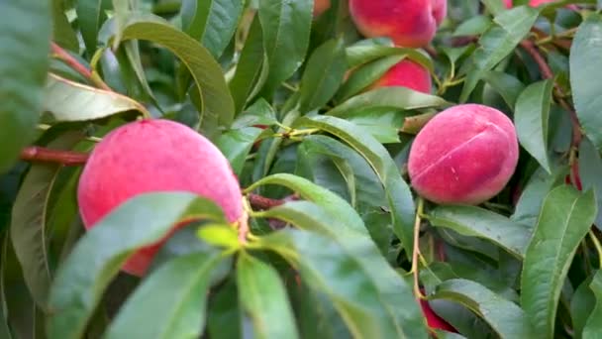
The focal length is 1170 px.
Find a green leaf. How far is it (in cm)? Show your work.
Location: (36, 221)
Endpoints: (36, 302), (51, 142)
Apparent size = sqrt((51 - 36)^2 + (302 - 142)^2) = 161 px
True size: about 7.9 cm
Distance = focal length * true size / apparent size = 1170 * 7.9 / 161 = 57.4 cm
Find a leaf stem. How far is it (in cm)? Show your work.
Location: (417, 248)
Endpoints: (416, 295), (419, 196)
Apparent size = sqrt((419 - 416)^2 + (295 - 196)^2) = 99 px
True size: about 5.5 cm
Distance = focal length * true size / apparent size = 1170 * 5.5 / 99 = 65.0 cm
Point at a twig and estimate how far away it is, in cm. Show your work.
Location: (556, 89)
Endpoints: (528, 40), (580, 142)
Apparent size = sqrt((580 - 528)^2 + (142 - 40)^2) = 114 px
True size: about 7.7 cm
Distance = focal length * true size / apparent size = 1170 * 7.7 / 114 = 79.0 cm
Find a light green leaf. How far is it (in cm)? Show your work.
Location: (83, 101)
Endpoints: (46, 96), (146, 109)
Apparent size = sqrt((146 - 46)^2 + (109 - 96)^2) = 101 px
True size: about 4.7 cm
Distance = focal length * true size / apparent size = 1170 * 4.7 / 101 = 54.4 cm
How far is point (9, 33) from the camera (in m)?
0.45
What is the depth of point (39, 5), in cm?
45.1
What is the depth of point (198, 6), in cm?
64.1
